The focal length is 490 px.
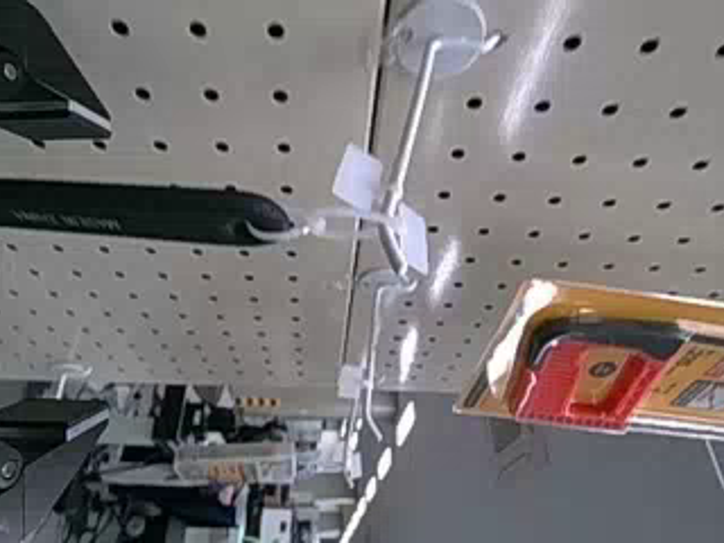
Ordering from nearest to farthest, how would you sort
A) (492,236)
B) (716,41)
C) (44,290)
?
1. (716,41)
2. (492,236)
3. (44,290)

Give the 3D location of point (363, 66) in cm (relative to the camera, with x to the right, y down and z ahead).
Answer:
(0.0, -8.5, 20.3)

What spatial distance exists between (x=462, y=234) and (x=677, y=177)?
110mm

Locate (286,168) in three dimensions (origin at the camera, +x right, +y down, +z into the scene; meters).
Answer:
(-0.039, -0.052, 0.247)

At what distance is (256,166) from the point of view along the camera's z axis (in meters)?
0.244

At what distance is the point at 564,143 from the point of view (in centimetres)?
23.9

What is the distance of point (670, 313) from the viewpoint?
262 mm

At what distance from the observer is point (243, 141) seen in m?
0.231

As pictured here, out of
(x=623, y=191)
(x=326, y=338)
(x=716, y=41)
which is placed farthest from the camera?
(x=326, y=338)

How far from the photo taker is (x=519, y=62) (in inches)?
7.99

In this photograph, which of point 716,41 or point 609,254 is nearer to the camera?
point 716,41

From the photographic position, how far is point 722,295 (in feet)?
1.143

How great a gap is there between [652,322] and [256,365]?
1.014 ft

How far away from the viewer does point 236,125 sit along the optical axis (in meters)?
0.223

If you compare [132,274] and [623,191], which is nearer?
[623,191]

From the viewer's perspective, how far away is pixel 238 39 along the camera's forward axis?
19.0 cm

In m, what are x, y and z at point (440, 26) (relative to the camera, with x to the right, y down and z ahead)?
(0.029, -0.093, 0.186)

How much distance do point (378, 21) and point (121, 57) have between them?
0.345 feet

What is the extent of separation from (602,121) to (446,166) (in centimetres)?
7.1

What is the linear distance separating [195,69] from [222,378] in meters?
0.338

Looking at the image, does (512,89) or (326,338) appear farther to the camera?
(326,338)

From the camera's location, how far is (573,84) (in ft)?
0.697

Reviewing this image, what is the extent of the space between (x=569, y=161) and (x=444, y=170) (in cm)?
6.0
